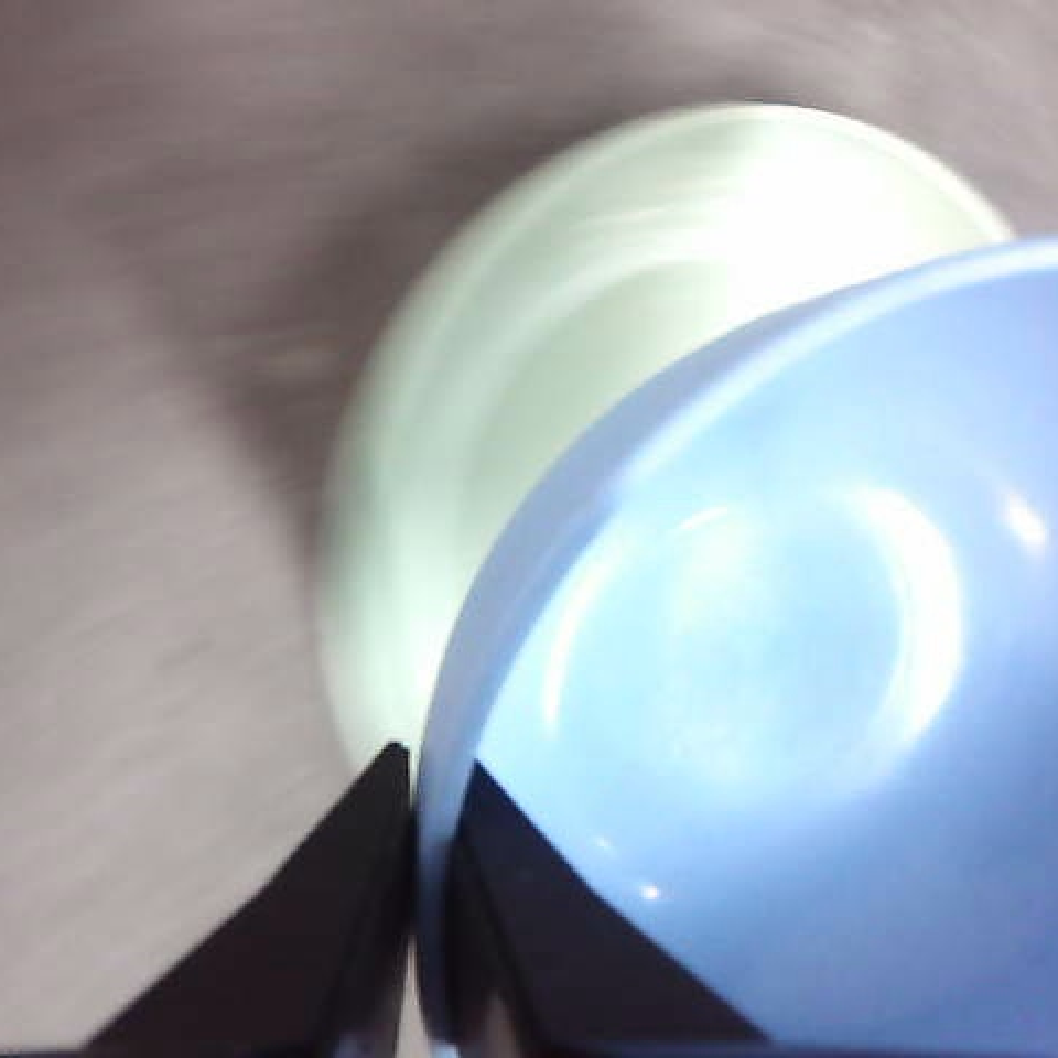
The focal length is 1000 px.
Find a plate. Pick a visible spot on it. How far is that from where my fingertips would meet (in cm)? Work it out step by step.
Where the fingertips would meet: at (434, 770), depth ≈ 12.3 cm
Plate: at (587, 331), depth ≈ 24.2 cm
Ahead = object depth − fingertip depth = 24.2 − 12.3 = 11.9 cm
Right of the fingertips ≈ 3.8 cm
Down from the fingertips ≈ -7.8 cm
Straight-line distance = √(ahead² + right² + down²) = √(11.9² + 3.8² + (-7.8)²) = 14.7 cm
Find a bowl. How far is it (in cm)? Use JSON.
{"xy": [807, 686], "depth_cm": 17.5}
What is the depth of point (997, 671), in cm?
16.9
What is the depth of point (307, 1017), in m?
0.070
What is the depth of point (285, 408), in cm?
22.7
